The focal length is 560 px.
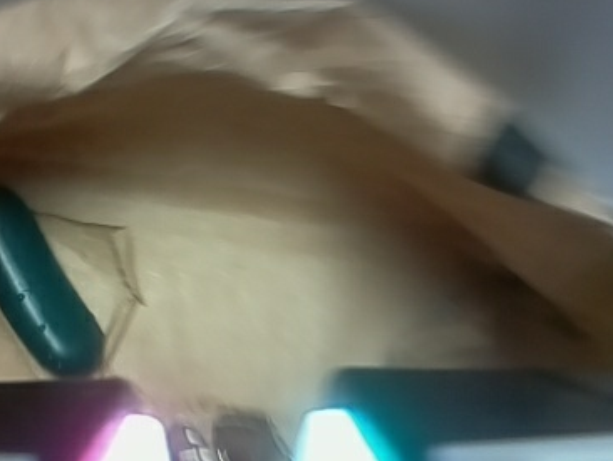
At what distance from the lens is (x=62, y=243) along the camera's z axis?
0.624ft

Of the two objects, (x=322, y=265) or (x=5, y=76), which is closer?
(x=5, y=76)

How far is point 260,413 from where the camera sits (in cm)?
19.7

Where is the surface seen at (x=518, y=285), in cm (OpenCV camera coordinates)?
(8.3, 2.2, 23.1)

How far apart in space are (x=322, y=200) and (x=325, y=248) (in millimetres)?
19

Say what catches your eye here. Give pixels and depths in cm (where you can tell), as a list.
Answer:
- plastic pickle (34, 284): 17.3 cm
- crumpled brown paper bag (250, 64)

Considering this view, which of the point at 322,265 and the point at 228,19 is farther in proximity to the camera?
the point at 322,265

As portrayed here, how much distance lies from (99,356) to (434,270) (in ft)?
0.426

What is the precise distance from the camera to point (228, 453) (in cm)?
19.1

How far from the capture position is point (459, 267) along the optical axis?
8.91 inches

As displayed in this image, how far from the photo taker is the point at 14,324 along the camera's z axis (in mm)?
173

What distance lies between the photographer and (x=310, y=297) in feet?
0.698

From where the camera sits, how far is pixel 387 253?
222mm

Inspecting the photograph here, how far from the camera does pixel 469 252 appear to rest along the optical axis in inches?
9.08

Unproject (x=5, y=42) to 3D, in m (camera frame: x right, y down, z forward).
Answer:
(-0.065, -0.041, 0.110)

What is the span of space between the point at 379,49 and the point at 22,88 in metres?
0.083

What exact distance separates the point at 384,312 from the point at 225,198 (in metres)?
0.074
